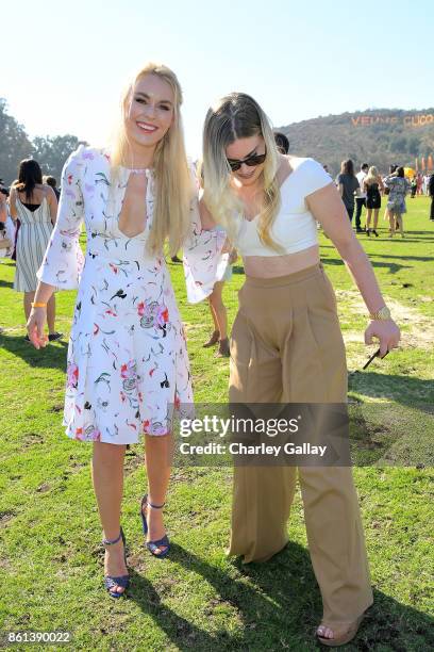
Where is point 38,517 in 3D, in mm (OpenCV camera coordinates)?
(-1000, 1072, 3303)

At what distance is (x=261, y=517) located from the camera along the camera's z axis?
8.89ft

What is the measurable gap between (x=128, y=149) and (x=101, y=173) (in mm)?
153

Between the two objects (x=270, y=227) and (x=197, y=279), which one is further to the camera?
(x=197, y=279)

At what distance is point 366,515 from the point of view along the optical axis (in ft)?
10.5

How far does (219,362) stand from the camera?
5.78 metres

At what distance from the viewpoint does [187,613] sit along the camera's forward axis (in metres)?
2.55

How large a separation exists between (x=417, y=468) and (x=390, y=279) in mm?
6274

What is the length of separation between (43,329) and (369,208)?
14.0 m

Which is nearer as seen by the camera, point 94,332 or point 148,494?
point 94,332

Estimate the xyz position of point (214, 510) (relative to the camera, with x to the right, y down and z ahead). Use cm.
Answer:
(-1, 104, 332)

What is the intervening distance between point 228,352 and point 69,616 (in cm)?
365

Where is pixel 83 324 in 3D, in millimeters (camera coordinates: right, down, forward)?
(-584, -7, 2574)

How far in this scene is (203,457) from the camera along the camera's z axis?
395 cm

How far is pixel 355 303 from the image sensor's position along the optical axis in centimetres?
799

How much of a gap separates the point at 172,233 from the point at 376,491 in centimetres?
195

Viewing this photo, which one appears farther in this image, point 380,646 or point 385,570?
point 385,570

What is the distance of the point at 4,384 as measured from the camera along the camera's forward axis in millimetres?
5547

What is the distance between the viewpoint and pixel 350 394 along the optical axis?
4895mm

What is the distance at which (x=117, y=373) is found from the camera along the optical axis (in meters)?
2.56

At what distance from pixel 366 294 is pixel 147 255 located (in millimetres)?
946
